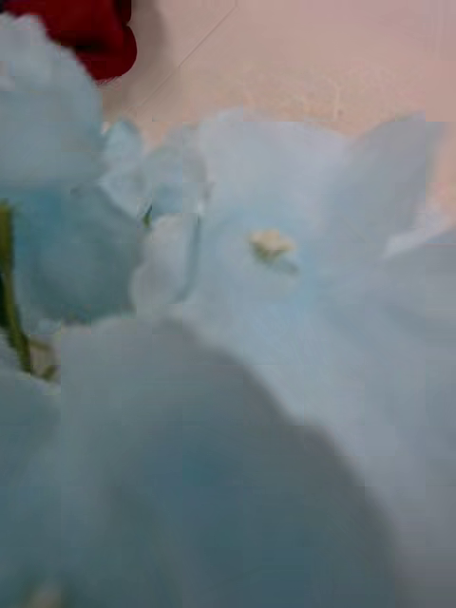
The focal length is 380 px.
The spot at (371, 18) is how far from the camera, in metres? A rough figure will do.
0.15 metres
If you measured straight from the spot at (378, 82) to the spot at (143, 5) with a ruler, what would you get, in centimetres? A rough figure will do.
11 centimetres
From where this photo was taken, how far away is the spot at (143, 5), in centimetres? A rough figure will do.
17 centimetres
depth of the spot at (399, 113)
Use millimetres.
132 millimetres
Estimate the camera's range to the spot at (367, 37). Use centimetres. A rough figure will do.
14 centimetres
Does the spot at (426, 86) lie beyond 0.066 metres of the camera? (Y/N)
Y
